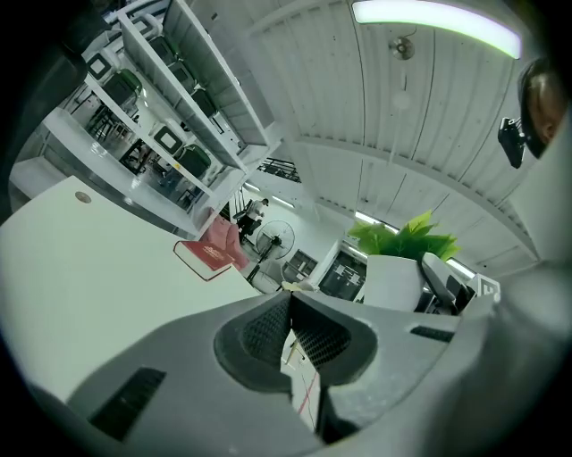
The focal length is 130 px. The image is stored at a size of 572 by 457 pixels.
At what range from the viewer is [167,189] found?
116.37 inches

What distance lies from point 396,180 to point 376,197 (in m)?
0.640

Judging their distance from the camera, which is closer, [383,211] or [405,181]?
[405,181]

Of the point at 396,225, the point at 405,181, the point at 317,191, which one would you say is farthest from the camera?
the point at 317,191

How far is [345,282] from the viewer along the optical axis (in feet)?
15.362

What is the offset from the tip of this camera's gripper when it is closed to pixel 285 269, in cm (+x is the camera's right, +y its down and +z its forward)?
(-9.9, 135.2, 415.1)

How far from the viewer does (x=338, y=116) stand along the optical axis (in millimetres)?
1504

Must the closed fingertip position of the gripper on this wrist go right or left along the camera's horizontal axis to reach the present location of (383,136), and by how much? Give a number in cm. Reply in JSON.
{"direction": "right", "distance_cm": 122.7}

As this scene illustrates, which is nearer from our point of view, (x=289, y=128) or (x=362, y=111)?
(x=362, y=111)

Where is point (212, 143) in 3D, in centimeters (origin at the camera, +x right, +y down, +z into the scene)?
(-78.6, -86.0, 115.2)

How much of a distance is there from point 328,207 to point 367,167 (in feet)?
5.930

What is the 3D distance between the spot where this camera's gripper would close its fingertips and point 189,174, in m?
1.244

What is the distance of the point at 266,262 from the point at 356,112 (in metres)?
2.397

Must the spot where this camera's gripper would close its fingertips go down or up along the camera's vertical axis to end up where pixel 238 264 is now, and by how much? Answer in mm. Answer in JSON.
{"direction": "down", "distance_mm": 460}

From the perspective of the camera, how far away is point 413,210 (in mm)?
1907

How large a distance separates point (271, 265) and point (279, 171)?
433.3 cm

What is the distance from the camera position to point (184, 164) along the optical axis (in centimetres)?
94.1

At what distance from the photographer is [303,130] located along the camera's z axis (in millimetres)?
2107

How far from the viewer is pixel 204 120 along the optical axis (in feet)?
2.569

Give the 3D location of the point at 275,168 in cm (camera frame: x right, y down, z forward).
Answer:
(-53.0, -244.0, 537.3)

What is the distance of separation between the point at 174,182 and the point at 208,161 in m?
3.196

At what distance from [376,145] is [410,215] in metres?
1.542

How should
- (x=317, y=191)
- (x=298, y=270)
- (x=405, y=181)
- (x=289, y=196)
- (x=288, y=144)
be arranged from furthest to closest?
1. (x=289, y=196)
2. (x=298, y=270)
3. (x=317, y=191)
4. (x=288, y=144)
5. (x=405, y=181)

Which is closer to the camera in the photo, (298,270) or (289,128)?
(289,128)

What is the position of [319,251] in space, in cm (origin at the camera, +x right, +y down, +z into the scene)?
(104.2, 84.3, 439.0)

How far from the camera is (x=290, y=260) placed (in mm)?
4523

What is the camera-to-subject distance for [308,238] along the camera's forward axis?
4628mm
